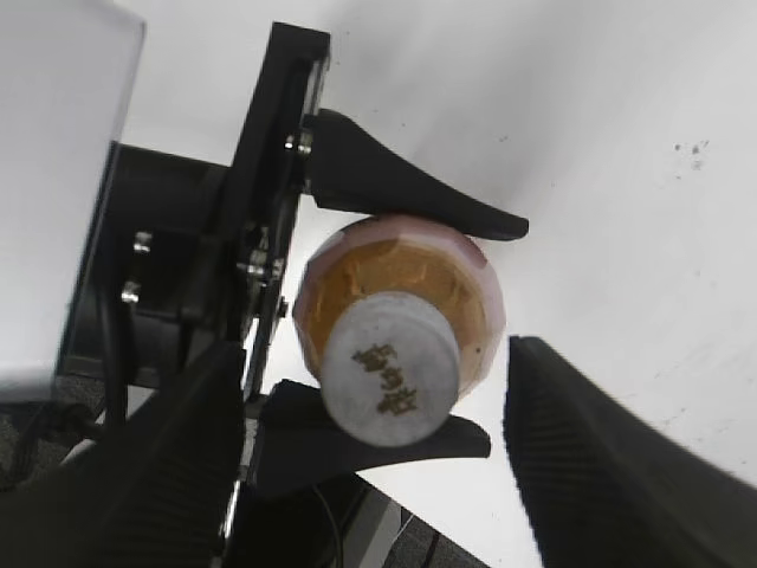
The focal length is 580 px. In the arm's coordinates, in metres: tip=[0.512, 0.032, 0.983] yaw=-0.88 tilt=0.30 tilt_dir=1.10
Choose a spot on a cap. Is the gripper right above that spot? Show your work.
Cap: pixel (390, 368)
Where the gripper would land: (375, 384)
Error right in the picture ≈ 0.004 m
Error up in the picture ≈ 0.006 m
Picture right, in the arm's axes = (cos(yaw), sin(yaw)) = (cos(-0.88), sin(-0.88)) = (0.637, -0.771)
Picture up, in the arm's axes = (-sin(yaw), cos(yaw)) = (0.771, 0.637)
Move = error right · picture right + error up · picture up = 0.004 · (0.637, -0.771) + 0.006 · (0.771, 0.637) = (0.007, 0.001) m
New position = tip + move = (0.512, 0.032) + (0.007, 0.001) = (0.519, 0.033) m
Distance to move = √(0.007² + 0.001²) = 0.007 m
Lined up (within 0.02 m)? 0.007 < 0.02, so yes
